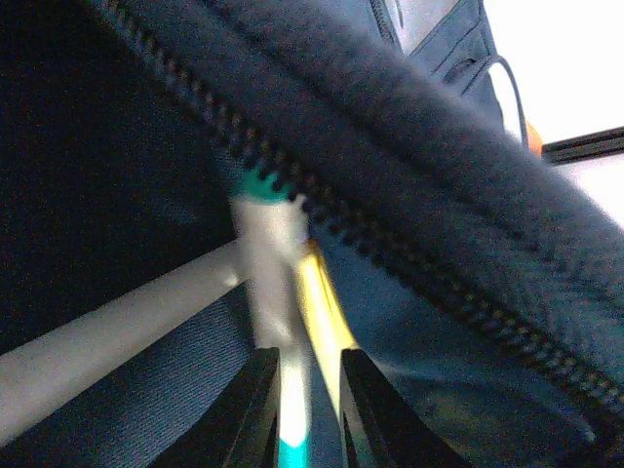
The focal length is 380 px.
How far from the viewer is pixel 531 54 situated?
1.613 feet

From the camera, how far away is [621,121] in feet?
1.842

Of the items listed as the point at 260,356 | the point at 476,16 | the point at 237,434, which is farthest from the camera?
the point at 476,16

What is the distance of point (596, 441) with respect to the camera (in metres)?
0.076

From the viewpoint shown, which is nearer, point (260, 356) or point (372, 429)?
point (372, 429)

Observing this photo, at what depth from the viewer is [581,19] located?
433 millimetres

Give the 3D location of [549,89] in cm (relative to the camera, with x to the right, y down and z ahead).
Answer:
(34.5, -21.0, 53.9)

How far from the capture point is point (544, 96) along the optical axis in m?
0.554

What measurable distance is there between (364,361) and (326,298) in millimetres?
71

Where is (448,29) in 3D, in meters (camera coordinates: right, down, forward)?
(0.090, -0.131, 0.240)

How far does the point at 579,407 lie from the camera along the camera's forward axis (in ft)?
0.246

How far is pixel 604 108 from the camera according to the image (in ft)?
1.790

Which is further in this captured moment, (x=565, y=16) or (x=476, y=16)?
(x=565, y=16)

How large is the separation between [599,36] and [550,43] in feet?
0.159

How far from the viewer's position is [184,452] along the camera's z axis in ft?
0.169

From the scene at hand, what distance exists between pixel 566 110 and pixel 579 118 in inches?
1.09

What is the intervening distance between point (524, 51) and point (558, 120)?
6.40 inches
